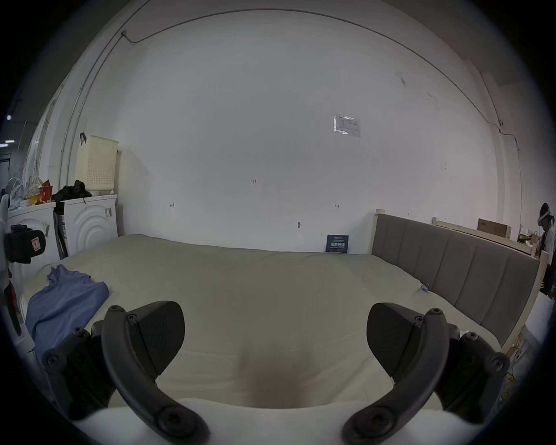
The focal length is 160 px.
Figure out whether the surface at 158,205 or the surface at 418,226 is nearer the camera.
Answer:
The surface at 418,226
farther from camera: the surface at 259,347 than the surface at 160,272?
Answer:
No
farther from camera: the surface at 250,308 than the surface at 293,259?
Answer:
No
The surface at 237,320 is less than 300 mm from camera, true?
Answer:
No
